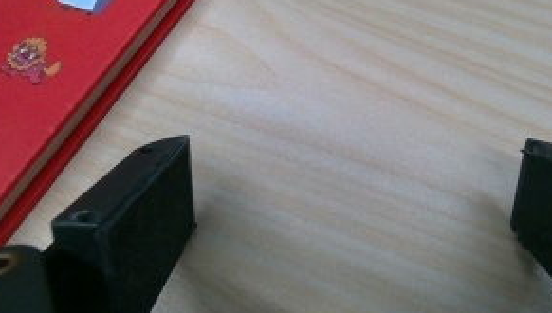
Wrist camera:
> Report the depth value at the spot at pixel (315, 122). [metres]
approximately 0.114 metres
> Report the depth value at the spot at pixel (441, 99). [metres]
approximately 0.114 metres
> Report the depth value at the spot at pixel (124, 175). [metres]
approximately 0.073 metres
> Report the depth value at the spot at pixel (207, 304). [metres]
approximately 0.096 metres
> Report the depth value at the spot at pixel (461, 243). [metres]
approximately 0.096 metres
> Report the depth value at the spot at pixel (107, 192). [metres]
approximately 0.068 metres
